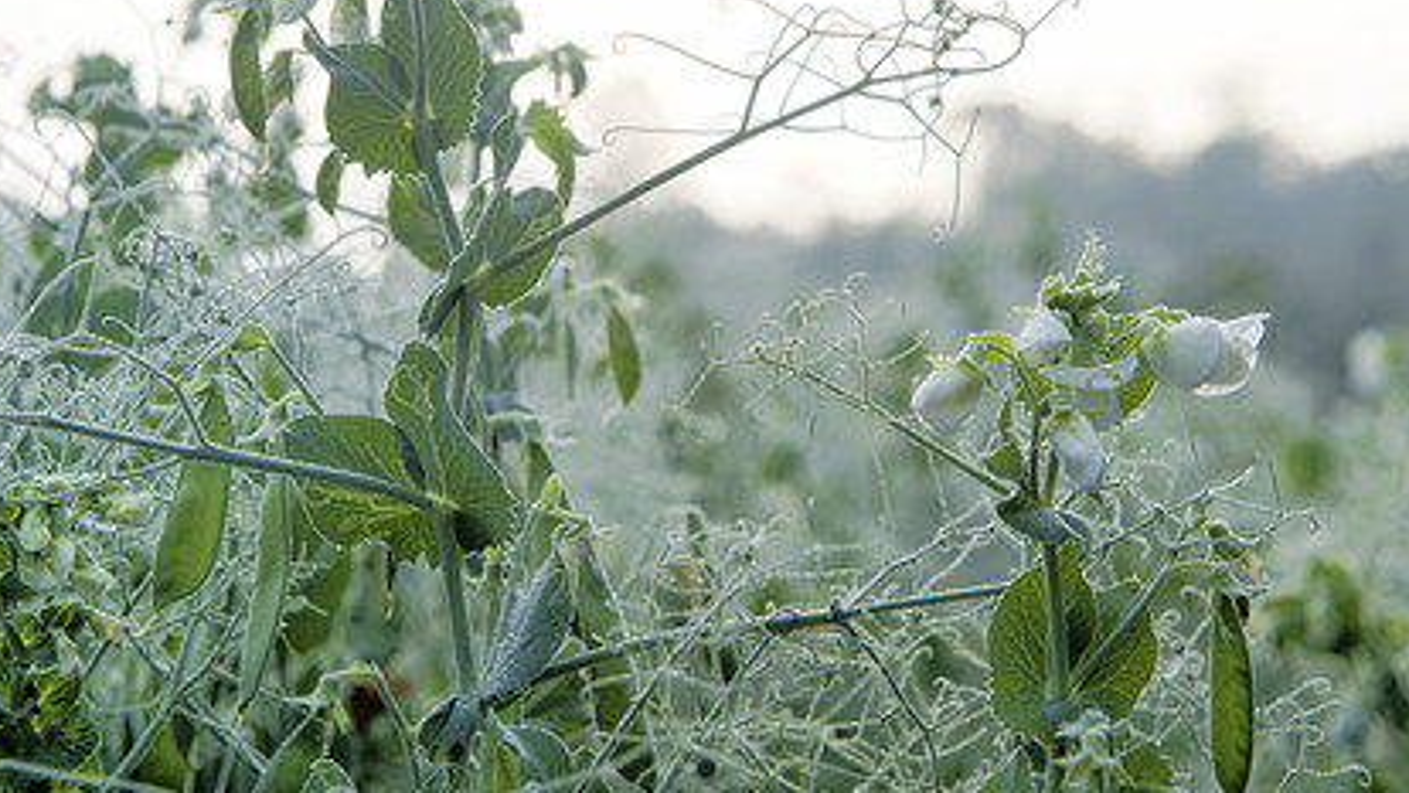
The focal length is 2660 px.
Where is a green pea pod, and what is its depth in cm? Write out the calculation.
Pixel: (195, 515)
Edge pixels: (165, 607), (219, 386)
Span in pixels = sqrt((219 - 165)**2 + (607 - 386)**2) = 228 px
Real span ~ 6.2 cm
Distance = focal length * real span / span in pixels = 2660 * 6.2 / 228 = 72.3 cm
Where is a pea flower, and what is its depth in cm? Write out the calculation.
Pixel: (1206, 352)
Edge pixels: (1148, 362), (1260, 342)
Span in pixels = sqrt((1260 - 1148)**2 + (362 - 342)**2) = 114 px
Real span ~ 2.9 cm
Distance = focal length * real span / span in pixels = 2660 * 2.9 / 114 = 67.7 cm
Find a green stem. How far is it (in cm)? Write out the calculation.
Pixel: (767, 627)
Edge pixels: (536, 675), (1009, 583)
Span in pixels = sqrt((1009 - 536)**2 + (675 - 583)**2) = 482 px
Real span ~ 13.2 cm
Distance = focal length * real span / span in pixels = 2660 * 13.2 / 482 = 72.8 cm
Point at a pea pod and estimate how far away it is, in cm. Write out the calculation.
Pixel: (267, 587)
Edge pixels: (243, 706), (280, 478)
Span in pixels = sqrt((280 - 243)**2 + (706 - 478)**2) = 231 px
Real span ~ 6.3 cm
Distance = focal length * real span / span in pixels = 2660 * 6.3 / 231 = 72.5 cm
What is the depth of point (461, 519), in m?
0.72
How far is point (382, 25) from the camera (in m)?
0.72
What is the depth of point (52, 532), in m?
0.70
